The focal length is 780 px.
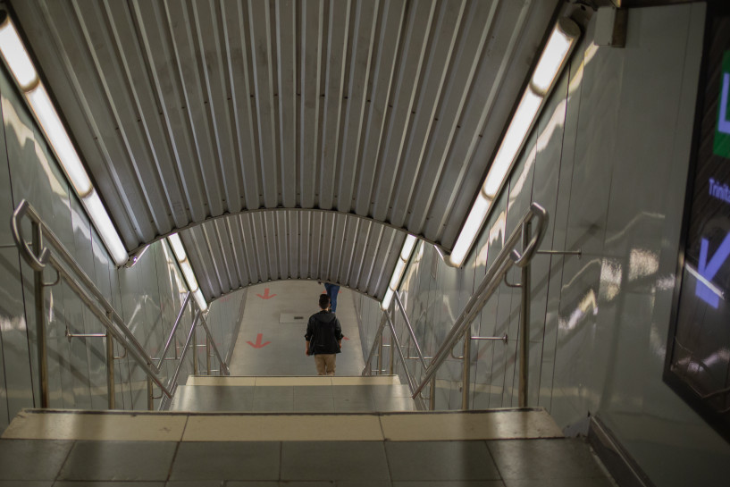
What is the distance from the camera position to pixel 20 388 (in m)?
3.89

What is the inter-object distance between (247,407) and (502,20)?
4696 millimetres

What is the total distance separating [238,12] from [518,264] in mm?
2528

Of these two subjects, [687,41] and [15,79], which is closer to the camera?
[687,41]

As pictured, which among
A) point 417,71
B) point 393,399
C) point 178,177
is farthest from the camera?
point 393,399

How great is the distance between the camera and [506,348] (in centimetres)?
503

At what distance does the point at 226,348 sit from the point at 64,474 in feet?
35.3

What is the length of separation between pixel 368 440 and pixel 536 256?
1.64 meters

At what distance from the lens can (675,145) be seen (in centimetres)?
253

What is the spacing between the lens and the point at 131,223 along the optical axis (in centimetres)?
672

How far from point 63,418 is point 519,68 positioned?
3066 mm

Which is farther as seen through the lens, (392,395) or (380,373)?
(380,373)

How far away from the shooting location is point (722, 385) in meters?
2.12

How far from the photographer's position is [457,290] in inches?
263

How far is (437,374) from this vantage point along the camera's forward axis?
24.0ft

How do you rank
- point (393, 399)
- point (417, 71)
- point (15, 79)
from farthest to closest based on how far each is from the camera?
point (393, 399) → point (417, 71) → point (15, 79)

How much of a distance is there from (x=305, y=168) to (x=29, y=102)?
9.12 feet

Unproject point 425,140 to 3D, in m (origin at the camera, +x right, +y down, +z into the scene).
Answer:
(0.45, -0.77, 5.89)

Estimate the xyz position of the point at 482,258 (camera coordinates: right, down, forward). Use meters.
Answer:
(0.86, 0.11, 5.84)

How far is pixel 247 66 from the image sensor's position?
532 centimetres

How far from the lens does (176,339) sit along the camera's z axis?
9884 millimetres

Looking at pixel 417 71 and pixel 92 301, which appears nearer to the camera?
pixel 92 301

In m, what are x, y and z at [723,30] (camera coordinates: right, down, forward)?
(0.98, -0.59, 2.21)
